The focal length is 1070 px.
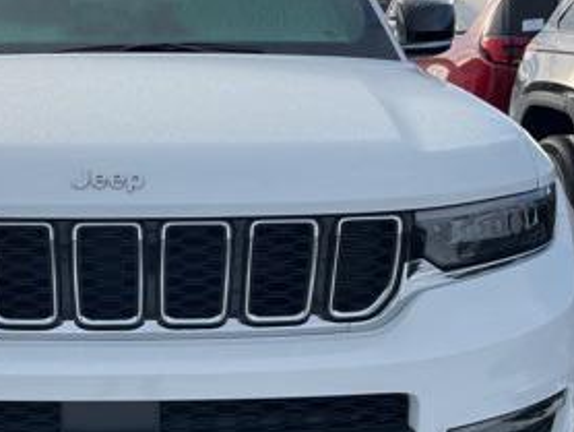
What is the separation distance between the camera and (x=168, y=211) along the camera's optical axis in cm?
194

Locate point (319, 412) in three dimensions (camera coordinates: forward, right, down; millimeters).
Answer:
(1994, 59, 365)

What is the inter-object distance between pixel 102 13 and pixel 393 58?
0.89 metres

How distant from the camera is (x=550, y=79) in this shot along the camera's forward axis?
600 cm

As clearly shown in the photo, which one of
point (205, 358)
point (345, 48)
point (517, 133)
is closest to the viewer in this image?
point (205, 358)

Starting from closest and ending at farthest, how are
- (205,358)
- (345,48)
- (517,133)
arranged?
(205,358) < (517,133) < (345,48)

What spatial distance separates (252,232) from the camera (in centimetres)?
199

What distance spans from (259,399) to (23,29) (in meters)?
1.70

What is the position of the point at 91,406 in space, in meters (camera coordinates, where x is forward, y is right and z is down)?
(1.88, -0.35, 0.34)

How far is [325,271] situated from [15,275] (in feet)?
1.90

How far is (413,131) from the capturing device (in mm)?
2301

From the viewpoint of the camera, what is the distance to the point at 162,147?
205 centimetres

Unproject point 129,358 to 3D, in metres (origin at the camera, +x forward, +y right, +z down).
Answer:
(1.91, -0.28, 0.26)

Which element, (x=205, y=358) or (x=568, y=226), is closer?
(x=205, y=358)

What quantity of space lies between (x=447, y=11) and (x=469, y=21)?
516cm

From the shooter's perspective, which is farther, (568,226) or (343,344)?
(568,226)

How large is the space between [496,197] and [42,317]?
3.04 ft

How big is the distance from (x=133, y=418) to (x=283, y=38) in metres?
1.68

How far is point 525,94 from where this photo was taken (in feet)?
20.7

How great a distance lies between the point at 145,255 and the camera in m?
1.95

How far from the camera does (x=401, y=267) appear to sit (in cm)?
208

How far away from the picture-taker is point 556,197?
2.42 meters

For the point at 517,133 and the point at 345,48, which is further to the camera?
the point at 345,48
